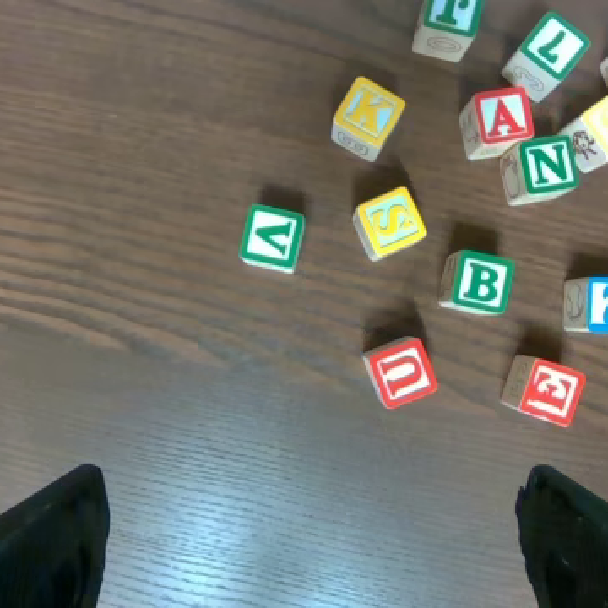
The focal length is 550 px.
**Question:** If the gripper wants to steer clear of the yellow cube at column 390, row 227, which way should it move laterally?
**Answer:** left

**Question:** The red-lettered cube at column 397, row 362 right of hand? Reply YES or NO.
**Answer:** YES

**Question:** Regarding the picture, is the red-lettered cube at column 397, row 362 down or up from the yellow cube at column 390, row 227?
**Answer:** down

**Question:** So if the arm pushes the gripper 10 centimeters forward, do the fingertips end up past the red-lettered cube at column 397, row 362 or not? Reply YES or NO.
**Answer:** NO

